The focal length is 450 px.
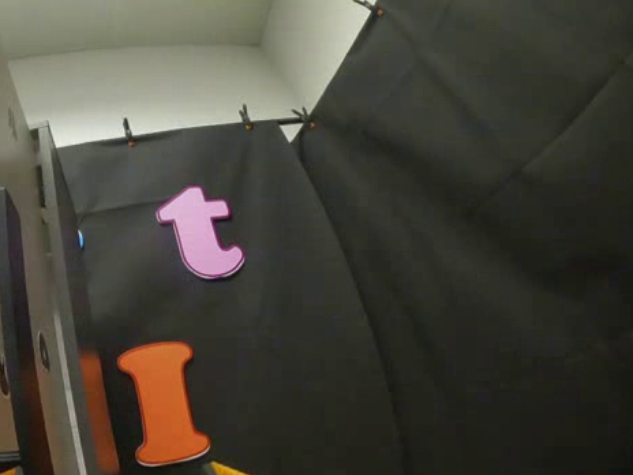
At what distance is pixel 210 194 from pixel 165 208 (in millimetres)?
118

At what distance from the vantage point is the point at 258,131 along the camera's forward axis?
3.699 ft

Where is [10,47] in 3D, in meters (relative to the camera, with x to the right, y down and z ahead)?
(-1.257, -1.060, 1.471)

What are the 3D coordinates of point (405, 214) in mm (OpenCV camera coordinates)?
(203, -56, 959)

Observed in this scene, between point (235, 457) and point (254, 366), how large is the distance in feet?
0.658

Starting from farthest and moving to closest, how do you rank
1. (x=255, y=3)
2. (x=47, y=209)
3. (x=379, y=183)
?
(x=255, y=3)
(x=379, y=183)
(x=47, y=209)

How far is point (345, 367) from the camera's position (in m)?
0.872

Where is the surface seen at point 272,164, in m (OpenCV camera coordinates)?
(-0.102, -0.203, 1.080)

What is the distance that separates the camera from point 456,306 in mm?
845

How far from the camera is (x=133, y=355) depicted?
0.703 metres

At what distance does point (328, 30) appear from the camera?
179.3 centimetres

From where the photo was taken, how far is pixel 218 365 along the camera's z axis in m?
0.772

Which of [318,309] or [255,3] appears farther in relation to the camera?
[255,3]

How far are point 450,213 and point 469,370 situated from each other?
1.103 ft

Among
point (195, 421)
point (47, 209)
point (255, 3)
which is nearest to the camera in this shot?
point (47, 209)

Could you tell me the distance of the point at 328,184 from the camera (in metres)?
1.112

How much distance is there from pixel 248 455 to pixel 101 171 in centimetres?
73.5

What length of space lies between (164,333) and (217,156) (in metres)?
0.507

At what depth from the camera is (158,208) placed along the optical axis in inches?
34.49

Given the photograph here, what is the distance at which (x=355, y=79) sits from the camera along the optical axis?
1.045 metres

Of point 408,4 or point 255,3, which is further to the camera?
point 255,3

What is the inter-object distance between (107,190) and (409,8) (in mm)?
846

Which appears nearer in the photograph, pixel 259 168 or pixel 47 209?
pixel 47 209
